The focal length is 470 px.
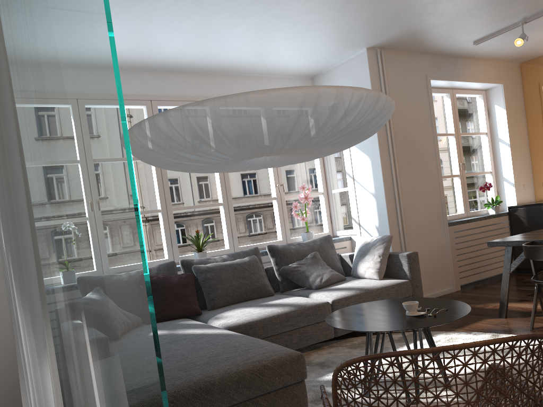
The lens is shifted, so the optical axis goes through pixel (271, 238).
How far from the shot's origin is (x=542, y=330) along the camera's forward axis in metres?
3.60

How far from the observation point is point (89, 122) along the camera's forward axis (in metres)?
0.94

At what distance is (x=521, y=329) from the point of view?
3714 millimetres

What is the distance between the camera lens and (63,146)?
1228 mm

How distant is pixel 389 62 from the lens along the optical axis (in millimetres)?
5111

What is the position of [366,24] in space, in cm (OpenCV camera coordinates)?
(87, -197, 431)

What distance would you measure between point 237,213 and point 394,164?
49449mm

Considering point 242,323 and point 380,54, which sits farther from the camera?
point 380,54

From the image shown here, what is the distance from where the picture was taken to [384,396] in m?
2.75

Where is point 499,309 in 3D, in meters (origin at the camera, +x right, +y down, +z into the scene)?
(2.01, 0.63, 4.14)

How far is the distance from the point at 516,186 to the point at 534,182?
434mm

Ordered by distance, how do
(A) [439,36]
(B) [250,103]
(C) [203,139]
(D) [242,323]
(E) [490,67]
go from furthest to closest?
(E) [490,67]
(A) [439,36]
(D) [242,323]
(C) [203,139]
(B) [250,103]

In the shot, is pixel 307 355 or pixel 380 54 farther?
pixel 380 54

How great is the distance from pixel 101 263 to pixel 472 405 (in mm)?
1056

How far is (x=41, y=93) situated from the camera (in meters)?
1.43

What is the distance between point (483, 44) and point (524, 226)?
2282mm

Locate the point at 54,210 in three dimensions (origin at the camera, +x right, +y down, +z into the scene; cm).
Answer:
(-71, -9, 154)

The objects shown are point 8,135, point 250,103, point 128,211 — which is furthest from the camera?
point 250,103

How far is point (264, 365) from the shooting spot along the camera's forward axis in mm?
2383

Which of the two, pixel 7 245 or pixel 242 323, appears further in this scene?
pixel 242 323

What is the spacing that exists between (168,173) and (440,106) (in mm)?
30663

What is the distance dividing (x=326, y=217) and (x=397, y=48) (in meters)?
2.05

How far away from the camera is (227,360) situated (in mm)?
2435
